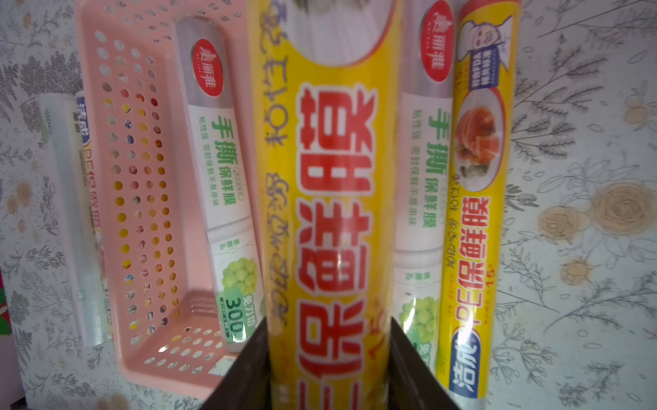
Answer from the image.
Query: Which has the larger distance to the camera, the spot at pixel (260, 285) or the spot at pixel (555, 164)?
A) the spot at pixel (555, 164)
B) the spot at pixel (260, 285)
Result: B) the spot at pixel (260, 285)
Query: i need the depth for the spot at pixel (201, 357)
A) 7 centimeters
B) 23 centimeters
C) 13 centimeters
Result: B) 23 centimeters
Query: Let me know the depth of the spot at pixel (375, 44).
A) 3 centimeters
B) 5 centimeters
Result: B) 5 centimeters
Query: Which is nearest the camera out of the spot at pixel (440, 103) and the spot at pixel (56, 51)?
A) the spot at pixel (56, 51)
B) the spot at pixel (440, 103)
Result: B) the spot at pixel (440, 103)
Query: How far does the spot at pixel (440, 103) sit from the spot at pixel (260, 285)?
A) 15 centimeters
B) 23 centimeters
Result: B) 23 centimeters
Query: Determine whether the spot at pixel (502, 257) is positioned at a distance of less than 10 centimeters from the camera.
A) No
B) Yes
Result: A) No
